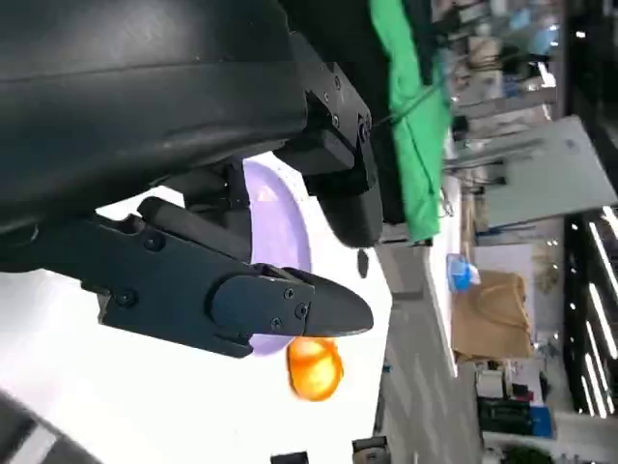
Query: What is the direct line distance between the spot at pixel (131, 419) and the plate located at (281, 233)? A rough figure will do. Write numbers in words.
Result: twenty-six centimetres
Query: What is the direct line distance between the spot at pixel (592, 251) and the spot at pixel (442, 222)? A rough figure will do. Write numbers in words.
Result: four hundred ninety-two centimetres
Query: What is the direct line distance between the spot at pixel (440, 295) and the spot at pixel (400, 300)? A rough figure will do. Write numbers in words.
Result: nineteen centimetres
Query: What is the direct line distance between the spot at pixel (493, 126) and the spot at pixel (118, 338)? A rough figure will do. Write numbers in words.
Result: six hundred ten centimetres
Query: Is the distance from the camera to the plate located at (281, 233) smaller than the distance from the camera to the spot at pixel (440, 295)?
Result: yes
Query: Can you tell how much farther the camera is from the spot at pixel (442, 222) than from the spot at pixel (118, 338)? A rough figure will do. Write numbers in words.
Result: one hundred one centimetres
Query: Could you estimate how far the spot at pixel (131, 419) is from the camera? A rough figure will do. Write numbers in words.
Result: twenty-six centimetres
